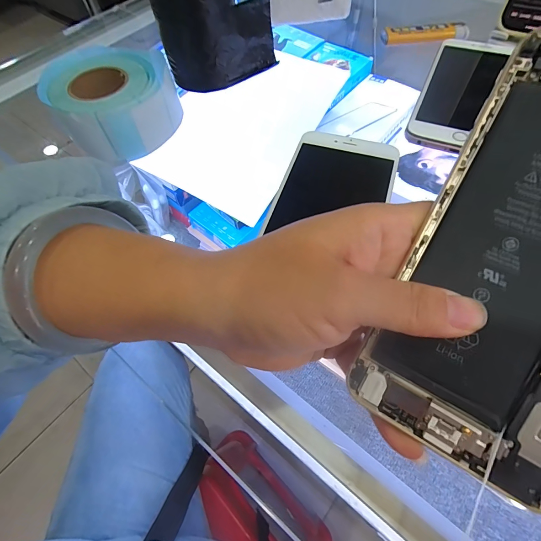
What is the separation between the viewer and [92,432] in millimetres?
446

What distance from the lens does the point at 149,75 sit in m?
0.233

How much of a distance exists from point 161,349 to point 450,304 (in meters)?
0.509

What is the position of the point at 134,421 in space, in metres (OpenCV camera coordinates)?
(-0.198, 0.220, 0.445)

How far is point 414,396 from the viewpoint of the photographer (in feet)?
0.385

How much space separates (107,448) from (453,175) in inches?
20.41

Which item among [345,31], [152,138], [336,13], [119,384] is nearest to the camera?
[152,138]

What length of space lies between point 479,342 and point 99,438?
1.659 ft

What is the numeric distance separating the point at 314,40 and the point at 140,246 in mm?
604

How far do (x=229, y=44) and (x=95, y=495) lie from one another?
540 millimetres

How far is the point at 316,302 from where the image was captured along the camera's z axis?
9.7 cm

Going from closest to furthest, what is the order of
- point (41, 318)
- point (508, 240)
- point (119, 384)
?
1. point (508, 240)
2. point (41, 318)
3. point (119, 384)

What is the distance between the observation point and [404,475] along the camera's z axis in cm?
35.9

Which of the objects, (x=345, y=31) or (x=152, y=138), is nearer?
(x=152, y=138)

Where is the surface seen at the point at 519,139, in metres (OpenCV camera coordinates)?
(0.091, -0.048, 0.112)

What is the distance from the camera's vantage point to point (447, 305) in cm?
10.7

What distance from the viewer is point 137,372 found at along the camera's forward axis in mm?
470

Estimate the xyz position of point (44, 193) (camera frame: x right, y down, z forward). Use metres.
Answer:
(-0.112, -0.038, 0.151)

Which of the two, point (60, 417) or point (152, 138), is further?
point (60, 417)

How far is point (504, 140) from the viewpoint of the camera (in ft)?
0.372

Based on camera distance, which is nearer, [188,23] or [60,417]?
[188,23]

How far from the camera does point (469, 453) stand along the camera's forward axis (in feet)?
0.360

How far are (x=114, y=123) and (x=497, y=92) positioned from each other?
227 millimetres
